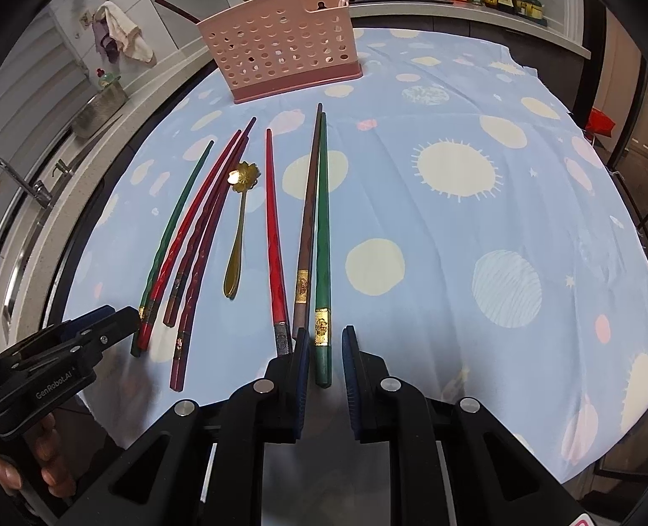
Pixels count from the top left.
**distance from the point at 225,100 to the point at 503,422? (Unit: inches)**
19.2 inches

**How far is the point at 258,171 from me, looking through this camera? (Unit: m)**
0.205 meters

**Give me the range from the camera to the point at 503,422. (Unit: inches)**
3.4 inches

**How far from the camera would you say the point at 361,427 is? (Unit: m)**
0.063 meters

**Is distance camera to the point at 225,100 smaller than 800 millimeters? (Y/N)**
Y

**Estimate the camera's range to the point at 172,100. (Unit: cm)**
45.7 centimeters

